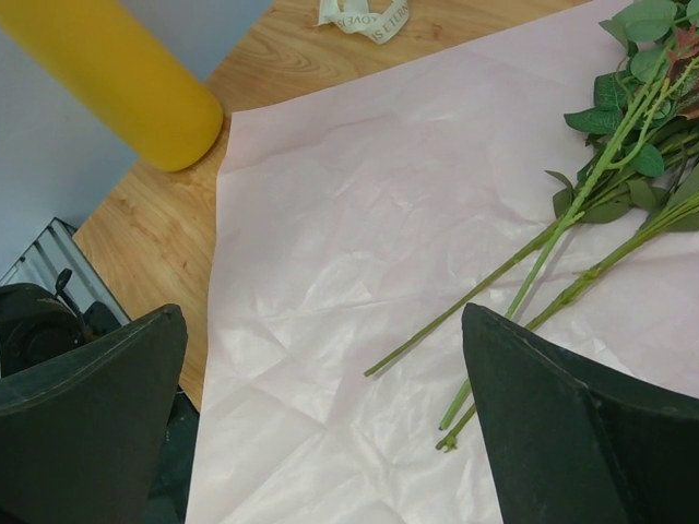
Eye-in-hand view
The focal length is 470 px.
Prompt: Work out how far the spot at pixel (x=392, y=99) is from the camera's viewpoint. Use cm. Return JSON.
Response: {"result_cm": 49.7}

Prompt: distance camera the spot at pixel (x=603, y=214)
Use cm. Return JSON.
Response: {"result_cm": 35.7}

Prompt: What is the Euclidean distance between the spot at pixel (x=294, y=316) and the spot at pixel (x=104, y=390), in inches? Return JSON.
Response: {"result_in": 13.3}

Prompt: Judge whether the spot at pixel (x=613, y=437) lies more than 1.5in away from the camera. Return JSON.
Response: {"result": true}

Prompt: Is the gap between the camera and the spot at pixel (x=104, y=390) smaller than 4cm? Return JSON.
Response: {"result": false}

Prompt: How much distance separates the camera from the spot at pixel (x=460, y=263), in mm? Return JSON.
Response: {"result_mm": 393}

